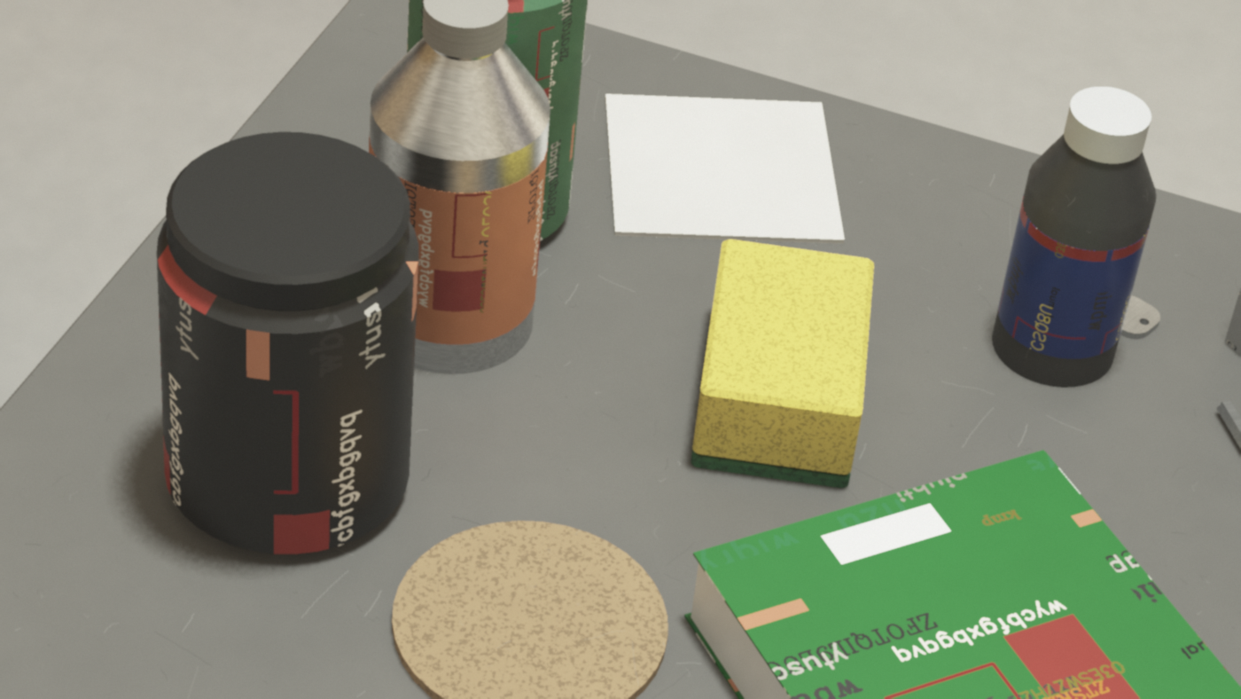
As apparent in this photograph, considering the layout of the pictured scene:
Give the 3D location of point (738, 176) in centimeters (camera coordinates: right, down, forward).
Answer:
(5.0, -7.3, 116.0)

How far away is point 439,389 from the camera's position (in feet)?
3.44

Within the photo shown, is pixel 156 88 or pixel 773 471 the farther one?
pixel 156 88

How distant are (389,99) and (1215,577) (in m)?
0.35

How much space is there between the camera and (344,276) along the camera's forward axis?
89.8cm

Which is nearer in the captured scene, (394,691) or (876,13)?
(394,691)

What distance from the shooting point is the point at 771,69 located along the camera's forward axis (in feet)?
8.90

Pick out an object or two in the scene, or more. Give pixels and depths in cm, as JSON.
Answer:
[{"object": "bottle", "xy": [467, 182], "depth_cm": 99.5}, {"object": "coaster", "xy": [529, 616], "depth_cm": 95.9}]

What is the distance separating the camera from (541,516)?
3.286 feet

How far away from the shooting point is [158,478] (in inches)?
39.38

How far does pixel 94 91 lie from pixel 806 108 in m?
1.52

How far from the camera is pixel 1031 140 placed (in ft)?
8.73

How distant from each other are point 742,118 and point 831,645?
334 mm

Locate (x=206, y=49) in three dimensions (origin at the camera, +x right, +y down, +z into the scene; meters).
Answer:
(-0.397, -0.288, 2.662)

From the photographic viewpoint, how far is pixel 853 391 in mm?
1007

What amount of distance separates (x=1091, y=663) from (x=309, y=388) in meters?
0.28

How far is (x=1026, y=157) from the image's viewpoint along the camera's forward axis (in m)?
1.19

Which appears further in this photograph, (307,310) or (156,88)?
(156,88)
